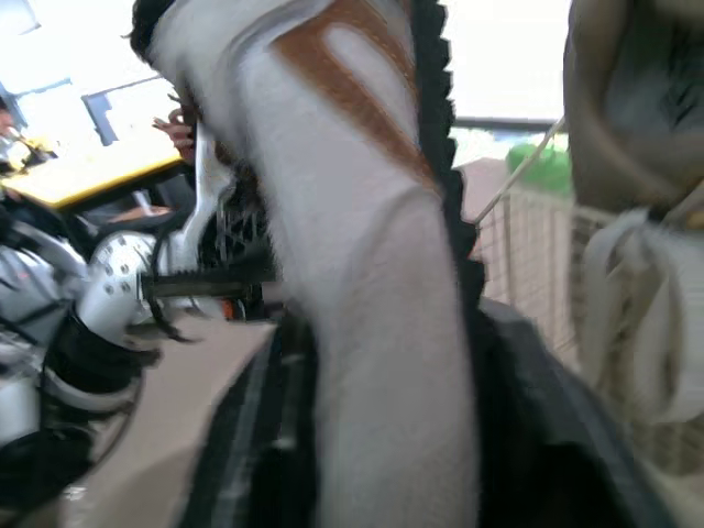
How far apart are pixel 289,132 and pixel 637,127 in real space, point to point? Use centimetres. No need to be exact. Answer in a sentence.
Taking depth into account, pixel 289,132 and pixel 637,127 are 16 centimetres apart.

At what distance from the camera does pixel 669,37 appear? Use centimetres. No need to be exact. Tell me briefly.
Pixel 669,37 lies at roughly 15 centimetres from the camera.

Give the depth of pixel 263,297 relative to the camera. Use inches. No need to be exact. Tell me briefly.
The range from the camera to pixel 263,297 is 7 inches.

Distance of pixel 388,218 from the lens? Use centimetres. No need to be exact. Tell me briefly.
Pixel 388,218 has a depth from the camera of 6 centimetres.

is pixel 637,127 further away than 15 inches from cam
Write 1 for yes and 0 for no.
0

